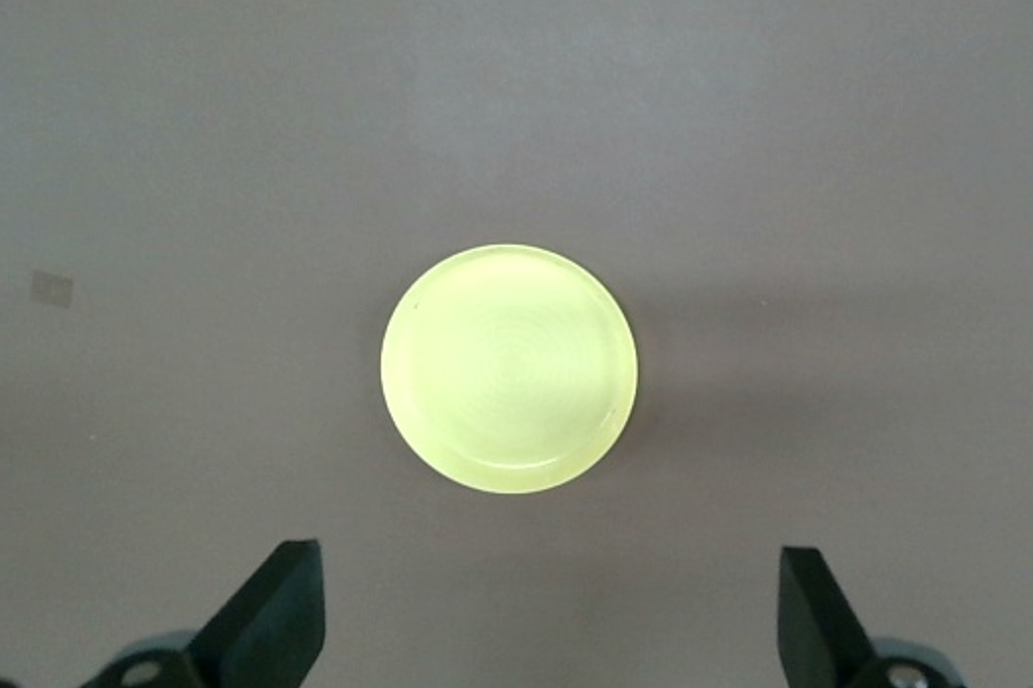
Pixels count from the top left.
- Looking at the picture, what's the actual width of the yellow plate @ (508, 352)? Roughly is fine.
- 19cm
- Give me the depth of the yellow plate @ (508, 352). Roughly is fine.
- 57cm
